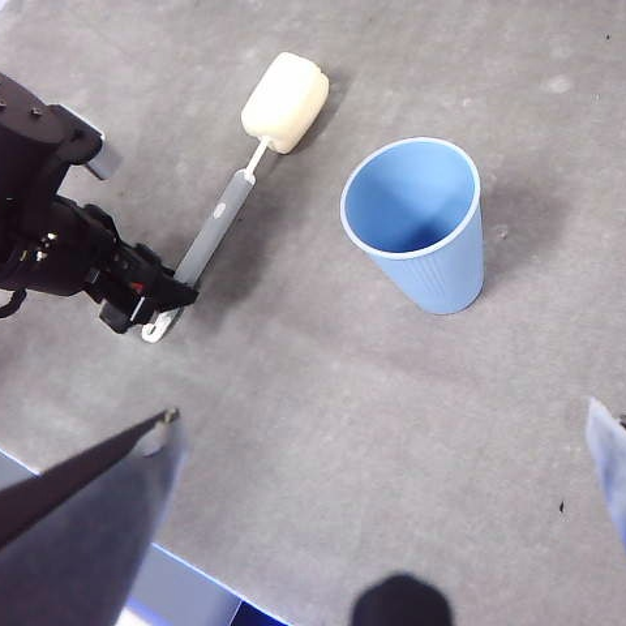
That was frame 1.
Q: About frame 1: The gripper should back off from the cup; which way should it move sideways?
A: left
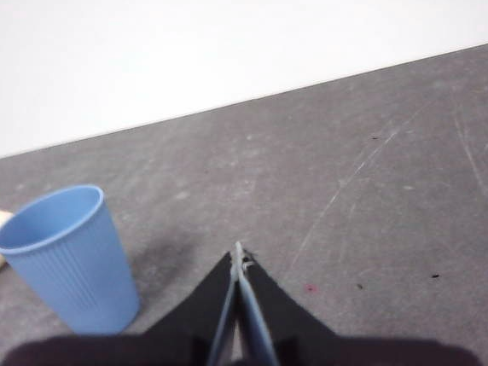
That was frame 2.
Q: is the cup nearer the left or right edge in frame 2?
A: left
